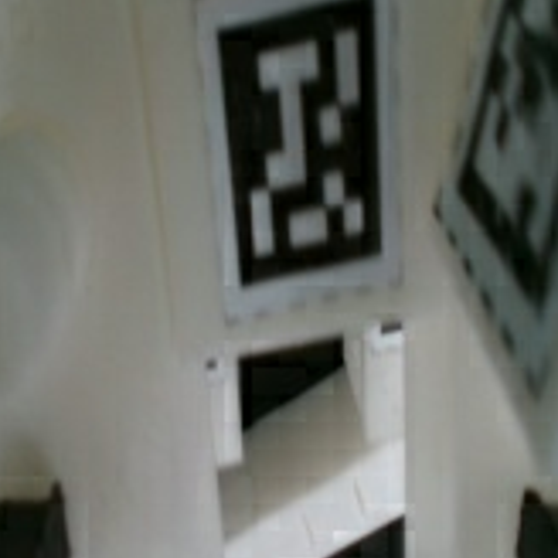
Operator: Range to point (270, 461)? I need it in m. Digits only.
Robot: 0.206
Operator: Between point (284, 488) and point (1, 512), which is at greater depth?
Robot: point (284, 488)
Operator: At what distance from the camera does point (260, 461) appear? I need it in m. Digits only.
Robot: 0.208
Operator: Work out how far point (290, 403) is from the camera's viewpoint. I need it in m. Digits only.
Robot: 0.216
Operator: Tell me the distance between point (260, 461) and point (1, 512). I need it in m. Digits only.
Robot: 0.138
